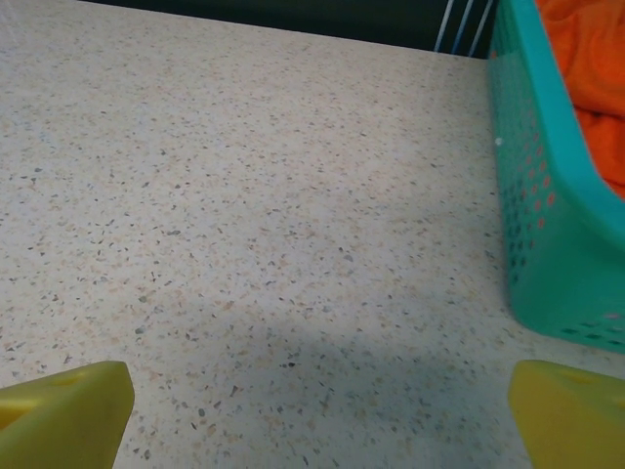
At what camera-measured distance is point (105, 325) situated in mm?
182

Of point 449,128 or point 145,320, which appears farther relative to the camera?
point 449,128

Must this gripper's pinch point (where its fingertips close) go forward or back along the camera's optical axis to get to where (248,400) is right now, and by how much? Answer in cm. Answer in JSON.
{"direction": "forward", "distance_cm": 7.2}

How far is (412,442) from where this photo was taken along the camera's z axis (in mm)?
159

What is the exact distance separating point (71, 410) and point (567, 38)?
0.34 m

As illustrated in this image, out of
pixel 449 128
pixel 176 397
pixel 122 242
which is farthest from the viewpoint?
pixel 449 128

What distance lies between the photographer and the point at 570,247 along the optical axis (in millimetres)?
139

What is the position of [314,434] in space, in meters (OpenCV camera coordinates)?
(0.000, 0.082, 0.159)

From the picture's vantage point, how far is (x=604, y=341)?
6.91 inches

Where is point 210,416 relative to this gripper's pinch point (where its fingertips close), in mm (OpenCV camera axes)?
(-45, 40, 67)

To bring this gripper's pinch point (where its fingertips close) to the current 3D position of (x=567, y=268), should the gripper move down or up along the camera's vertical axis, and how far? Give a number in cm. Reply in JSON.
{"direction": "up", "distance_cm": 2.3}

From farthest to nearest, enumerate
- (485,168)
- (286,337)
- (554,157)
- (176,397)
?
(485,168) > (286,337) > (176,397) > (554,157)

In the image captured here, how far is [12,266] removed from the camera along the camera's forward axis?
0.20 m

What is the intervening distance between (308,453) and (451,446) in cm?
6.0

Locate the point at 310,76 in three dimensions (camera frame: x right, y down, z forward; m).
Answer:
(-0.003, -0.144, 0.340)

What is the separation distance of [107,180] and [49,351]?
11.4 cm

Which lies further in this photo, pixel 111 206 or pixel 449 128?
pixel 449 128

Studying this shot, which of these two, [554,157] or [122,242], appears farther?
[122,242]

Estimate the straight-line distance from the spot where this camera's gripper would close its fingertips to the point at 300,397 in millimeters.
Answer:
83

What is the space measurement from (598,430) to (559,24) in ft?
0.99

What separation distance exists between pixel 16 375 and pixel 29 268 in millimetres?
59

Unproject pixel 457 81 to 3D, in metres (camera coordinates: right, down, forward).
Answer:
(0.133, -0.145, 0.352)

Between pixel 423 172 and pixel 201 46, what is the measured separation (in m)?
0.25

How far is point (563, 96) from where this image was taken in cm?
14.1

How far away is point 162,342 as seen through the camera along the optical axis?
17.9 centimetres

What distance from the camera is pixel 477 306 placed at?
7.95 inches

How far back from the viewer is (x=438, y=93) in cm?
33.6
